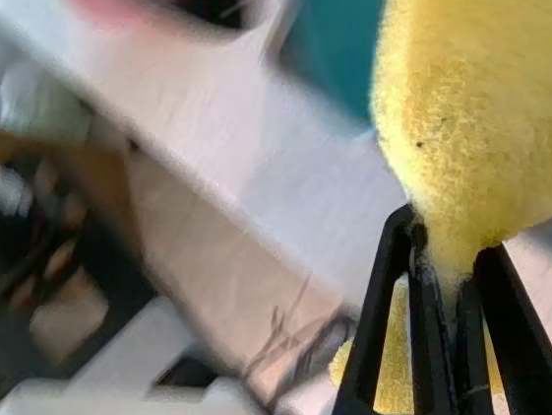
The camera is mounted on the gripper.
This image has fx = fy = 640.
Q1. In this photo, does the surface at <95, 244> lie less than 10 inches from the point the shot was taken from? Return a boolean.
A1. false

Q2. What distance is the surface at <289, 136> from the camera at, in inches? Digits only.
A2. 17.5

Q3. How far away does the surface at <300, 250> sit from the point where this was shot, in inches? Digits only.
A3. 16.7

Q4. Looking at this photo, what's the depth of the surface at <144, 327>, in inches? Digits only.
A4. 19.4

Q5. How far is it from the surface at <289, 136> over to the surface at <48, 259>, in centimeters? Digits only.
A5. 23.1

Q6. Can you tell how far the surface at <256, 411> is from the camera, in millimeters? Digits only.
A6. 449

